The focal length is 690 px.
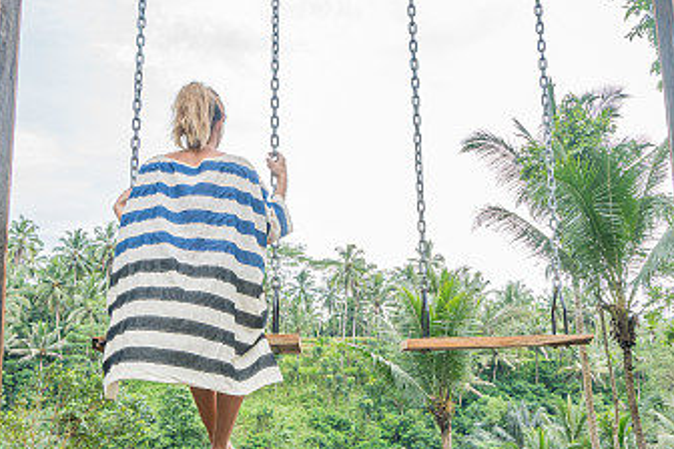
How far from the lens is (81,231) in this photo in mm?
35287

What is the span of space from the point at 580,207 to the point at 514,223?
2.08 metres

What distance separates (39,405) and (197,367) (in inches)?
928

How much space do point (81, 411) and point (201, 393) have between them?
22.2m

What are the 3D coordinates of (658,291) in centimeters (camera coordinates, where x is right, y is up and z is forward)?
(584, -122, 1215)

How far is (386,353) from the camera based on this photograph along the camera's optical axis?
18939 millimetres

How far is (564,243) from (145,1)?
1017 cm

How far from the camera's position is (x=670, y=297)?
40.4 ft

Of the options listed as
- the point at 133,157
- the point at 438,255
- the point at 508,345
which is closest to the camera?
the point at 133,157

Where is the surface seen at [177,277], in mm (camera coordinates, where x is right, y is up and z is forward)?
(-511, -174, 2275)

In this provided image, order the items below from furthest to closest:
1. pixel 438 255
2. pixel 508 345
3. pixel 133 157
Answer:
pixel 438 255 → pixel 508 345 → pixel 133 157

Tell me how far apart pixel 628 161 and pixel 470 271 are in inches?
745

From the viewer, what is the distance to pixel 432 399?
1541 cm

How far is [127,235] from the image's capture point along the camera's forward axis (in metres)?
2.35

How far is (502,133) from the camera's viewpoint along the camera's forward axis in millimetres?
12881

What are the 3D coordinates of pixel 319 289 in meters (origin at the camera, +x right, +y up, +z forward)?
(-0.83, -3.68, 38.91)

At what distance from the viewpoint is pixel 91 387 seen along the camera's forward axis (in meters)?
24.2

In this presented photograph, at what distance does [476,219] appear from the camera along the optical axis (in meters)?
12.9

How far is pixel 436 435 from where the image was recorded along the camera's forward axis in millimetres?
28066

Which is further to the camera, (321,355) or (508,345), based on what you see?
(321,355)

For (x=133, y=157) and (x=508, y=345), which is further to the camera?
(x=508, y=345)

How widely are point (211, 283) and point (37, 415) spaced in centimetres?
2234
